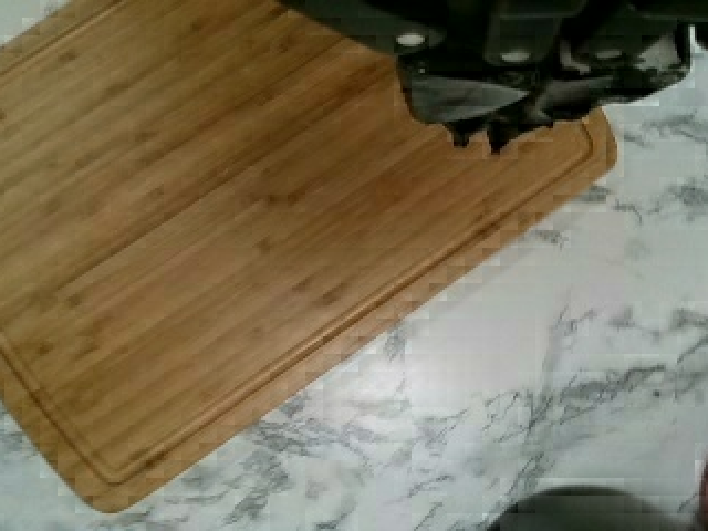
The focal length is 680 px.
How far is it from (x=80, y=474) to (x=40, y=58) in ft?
0.88

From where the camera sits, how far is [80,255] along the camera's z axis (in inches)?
16.91

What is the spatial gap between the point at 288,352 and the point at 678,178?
28.2cm

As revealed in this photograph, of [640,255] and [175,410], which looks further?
[640,255]

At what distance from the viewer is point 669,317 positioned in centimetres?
44.4

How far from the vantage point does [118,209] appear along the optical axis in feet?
1.42

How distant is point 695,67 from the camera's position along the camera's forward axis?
464 mm

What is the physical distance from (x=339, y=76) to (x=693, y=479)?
34.2 centimetres

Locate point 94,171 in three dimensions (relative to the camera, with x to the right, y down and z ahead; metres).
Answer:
(-0.165, -0.060, 0.437)

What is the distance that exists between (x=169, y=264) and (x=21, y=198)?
0.10m

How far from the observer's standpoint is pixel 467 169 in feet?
1.44

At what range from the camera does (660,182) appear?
0.46 metres

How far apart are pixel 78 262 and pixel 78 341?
4.9 cm

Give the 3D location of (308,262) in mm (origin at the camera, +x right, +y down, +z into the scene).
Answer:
(-29, -2, 430)

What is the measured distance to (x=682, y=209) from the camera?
0.45 metres

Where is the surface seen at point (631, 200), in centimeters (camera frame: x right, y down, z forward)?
(18.5, -4.3, 45.3)

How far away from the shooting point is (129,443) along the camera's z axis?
0.42m

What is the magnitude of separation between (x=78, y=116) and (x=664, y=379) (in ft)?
1.36

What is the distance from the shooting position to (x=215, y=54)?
0.45 m
